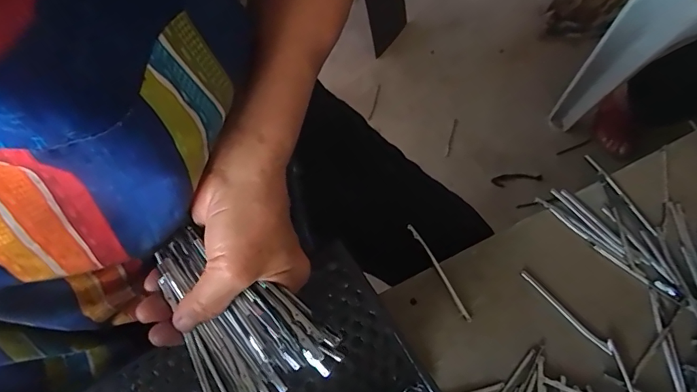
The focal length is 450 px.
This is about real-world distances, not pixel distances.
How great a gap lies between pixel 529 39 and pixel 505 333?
1.10m

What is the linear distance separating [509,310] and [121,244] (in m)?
0.33

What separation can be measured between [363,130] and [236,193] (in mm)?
261

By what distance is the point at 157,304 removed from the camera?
0.27m

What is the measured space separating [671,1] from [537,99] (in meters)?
0.46

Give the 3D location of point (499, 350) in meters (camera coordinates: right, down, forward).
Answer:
(0.136, 0.139, 0.401)

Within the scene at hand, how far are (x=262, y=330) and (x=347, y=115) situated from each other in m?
0.29

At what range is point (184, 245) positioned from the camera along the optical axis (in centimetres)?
28.5

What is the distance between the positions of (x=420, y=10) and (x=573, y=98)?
1.782 ft

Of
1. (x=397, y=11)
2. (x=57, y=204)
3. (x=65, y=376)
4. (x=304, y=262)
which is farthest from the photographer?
(x=397, y=11)

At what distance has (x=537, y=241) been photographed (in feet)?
1.43

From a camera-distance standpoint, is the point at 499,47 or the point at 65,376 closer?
the point at 65,376

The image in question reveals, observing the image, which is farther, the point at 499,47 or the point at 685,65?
the point at 499,47

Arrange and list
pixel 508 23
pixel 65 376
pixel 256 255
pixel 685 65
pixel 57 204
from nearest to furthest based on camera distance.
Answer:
1. pixel 57 204
2. pixel 256 255
3. pixel 65 376
4. pixel 685 65
5. pixel 508 23

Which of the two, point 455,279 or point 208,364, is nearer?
point 208,364

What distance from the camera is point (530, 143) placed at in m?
1.09

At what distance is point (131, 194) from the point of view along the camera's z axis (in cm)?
22.9

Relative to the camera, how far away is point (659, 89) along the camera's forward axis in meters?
0.87

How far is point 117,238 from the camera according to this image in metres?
0.26

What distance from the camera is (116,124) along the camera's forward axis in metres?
0.17

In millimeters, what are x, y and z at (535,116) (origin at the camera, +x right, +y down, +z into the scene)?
(481, -205, 1151)

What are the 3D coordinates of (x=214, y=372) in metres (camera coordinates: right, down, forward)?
(-0.084, 0.111, 0.280)

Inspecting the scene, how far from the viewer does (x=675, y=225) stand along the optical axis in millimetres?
442
